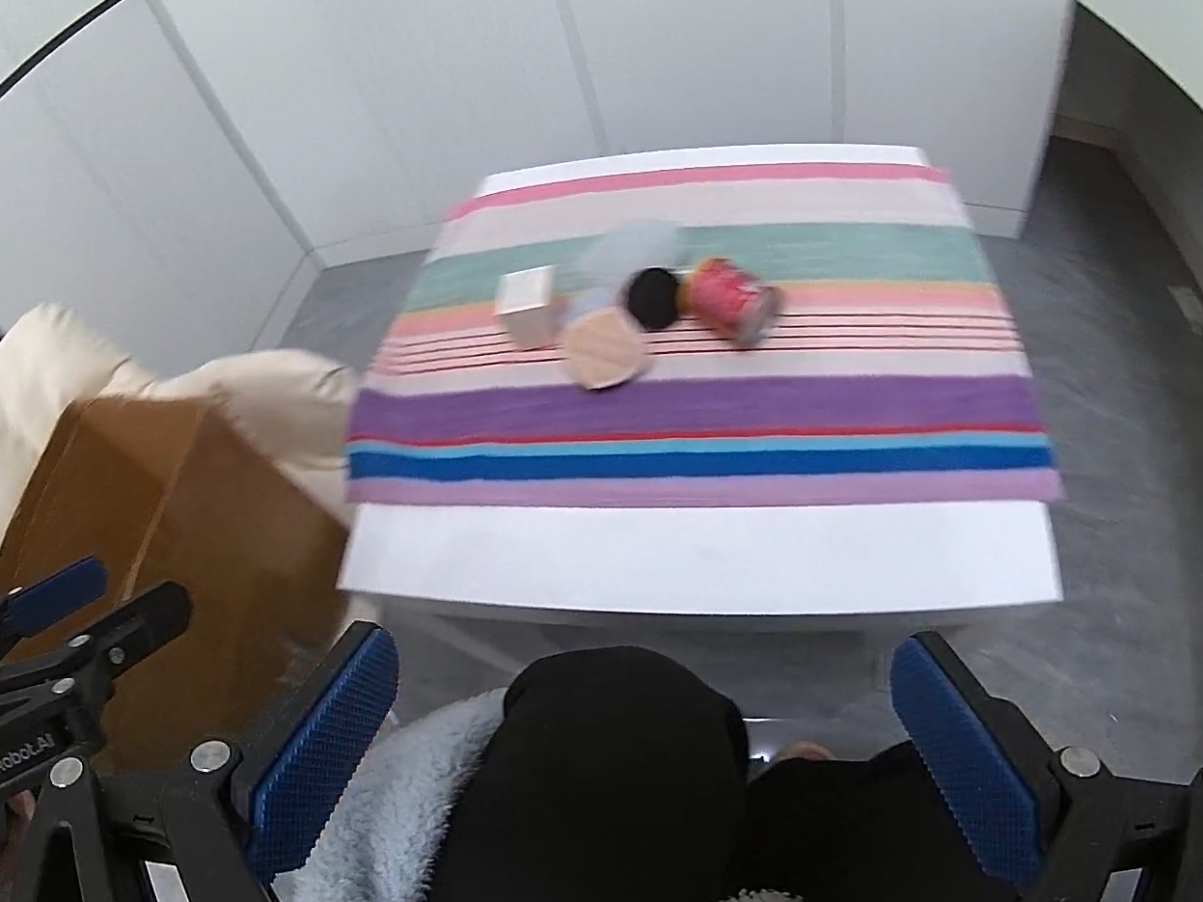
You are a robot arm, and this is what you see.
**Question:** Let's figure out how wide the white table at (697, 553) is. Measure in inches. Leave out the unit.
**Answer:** 3.0

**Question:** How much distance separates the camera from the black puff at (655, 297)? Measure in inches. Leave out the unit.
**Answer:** 18.9

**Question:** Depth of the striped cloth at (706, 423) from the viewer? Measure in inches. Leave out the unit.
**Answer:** 17.5

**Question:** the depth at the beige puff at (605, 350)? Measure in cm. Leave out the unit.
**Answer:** 46.7

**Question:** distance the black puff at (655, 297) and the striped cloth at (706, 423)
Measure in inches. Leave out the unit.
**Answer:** 4.6

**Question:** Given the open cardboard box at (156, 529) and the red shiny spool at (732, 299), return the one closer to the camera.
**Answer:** open cardboard box

